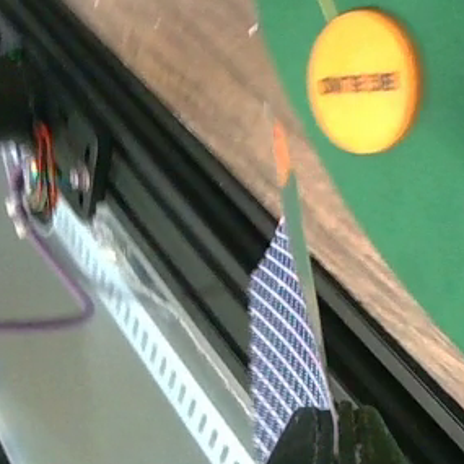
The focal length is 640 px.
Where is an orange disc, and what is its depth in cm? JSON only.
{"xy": [363, 67], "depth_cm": 21.6}
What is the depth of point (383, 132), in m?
0.216
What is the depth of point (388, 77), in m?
0.210
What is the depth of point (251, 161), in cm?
28.3
